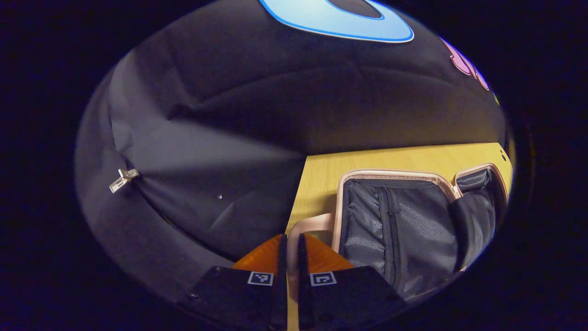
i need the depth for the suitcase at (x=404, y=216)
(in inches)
6.3 inches.
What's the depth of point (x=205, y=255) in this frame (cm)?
29.1 centimeters.
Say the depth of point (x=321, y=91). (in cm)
23.6 centimeters.
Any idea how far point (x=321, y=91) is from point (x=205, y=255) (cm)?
53.8 centimeters.
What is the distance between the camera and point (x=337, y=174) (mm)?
353 millimeters.
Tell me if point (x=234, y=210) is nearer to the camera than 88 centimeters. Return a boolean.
True
